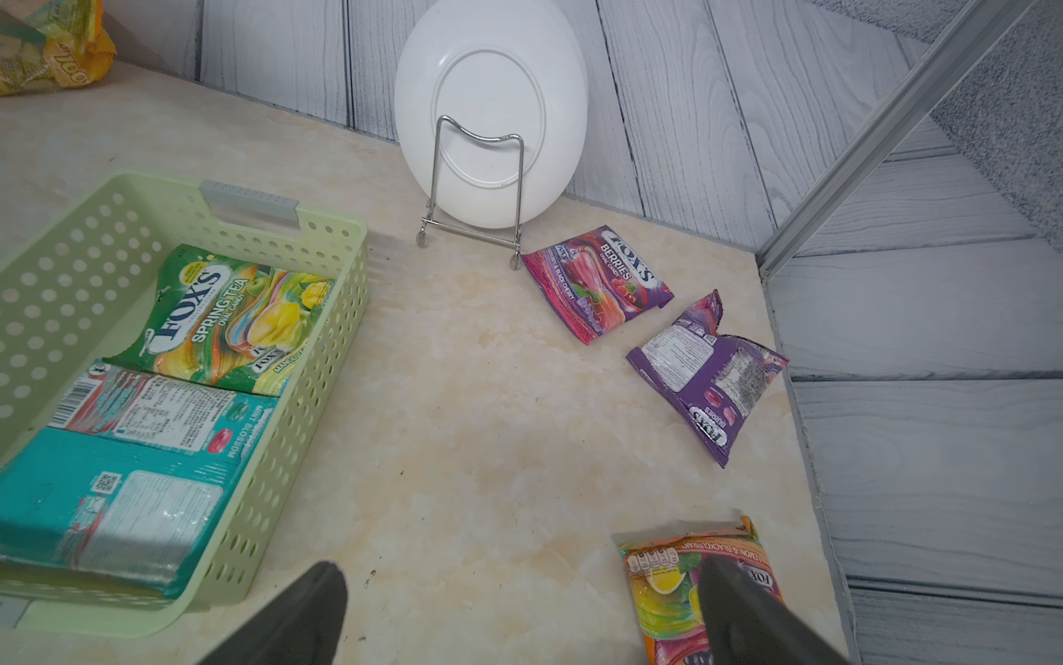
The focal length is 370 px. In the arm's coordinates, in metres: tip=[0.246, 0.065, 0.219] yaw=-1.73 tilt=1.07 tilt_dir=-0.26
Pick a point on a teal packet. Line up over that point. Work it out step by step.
Teal packet: at (116, 490)
Where the gripper would land: (473, 604)
Offset right in the image ~ -0.238 m
Offset up in the image ~ 0.054 m
Image right, in the arm's axes = (cos(yaw), sin(yaw)) = (cos(-1.73), sin(-1.73)) = (-0.159, -0.987)
Image up, in the arm's axes = (-sin(yaw), cos(yaw)) = (0.987, -0.159)
Move = offset right * image right + offset up * image up = -0.238 * (-0.159, -0.987) + 0.054 * (0.987, -0.159) = (0.091, 0.226) m
Goal = tip + move = (0.246, 0.065) + (0.091, 0.226) = (0.337, 0.291) m
Length of the move = sqrt(0.091**2 + 0.226**2) = 0.244 m
Lined up to begin with (within 0.02 m)? 0.244 >= 0.02, so no
